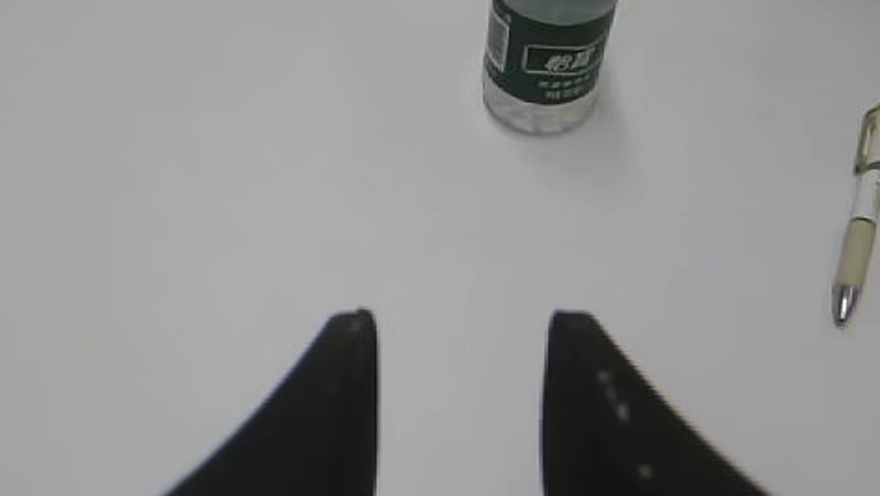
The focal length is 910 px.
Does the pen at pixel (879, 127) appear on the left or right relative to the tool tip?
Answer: right
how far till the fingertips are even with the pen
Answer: roughly 32.2 cm
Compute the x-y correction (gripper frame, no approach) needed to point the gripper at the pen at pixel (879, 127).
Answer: right: 20.9 cm, down: 8.3 cm
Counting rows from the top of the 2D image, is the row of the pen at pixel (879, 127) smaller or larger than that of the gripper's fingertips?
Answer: smaller
